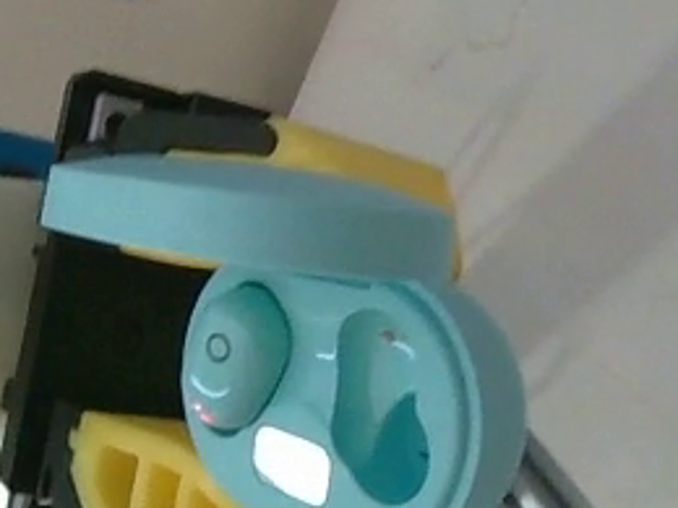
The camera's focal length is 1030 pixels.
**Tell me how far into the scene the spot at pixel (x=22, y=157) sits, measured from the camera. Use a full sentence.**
The distance between the lens and the spot at pixel (x=22, y=157) is 76.8 cm.

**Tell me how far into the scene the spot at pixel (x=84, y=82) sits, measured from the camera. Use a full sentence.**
The distance between the lens and the spot at pixel (x=84, y=82) is 21.3 cm.

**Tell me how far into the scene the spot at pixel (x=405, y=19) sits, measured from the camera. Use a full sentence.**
The distance between the lens and the spot at pixel (x=405, y=19) is 66.8 cm.

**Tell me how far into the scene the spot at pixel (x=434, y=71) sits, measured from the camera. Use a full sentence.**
The distance between the lens and the spot at pixel (x=434, y=71) is 63.0 cm.

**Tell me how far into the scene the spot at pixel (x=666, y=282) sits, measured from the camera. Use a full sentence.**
The distance between the lens and the spot at pixel (x=666, y=282) is 45.6 cm.

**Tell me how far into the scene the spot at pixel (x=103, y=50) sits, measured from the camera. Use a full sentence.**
The distance between the lens and the spot at pixel (x=103, y=50) is 75.1 cm.

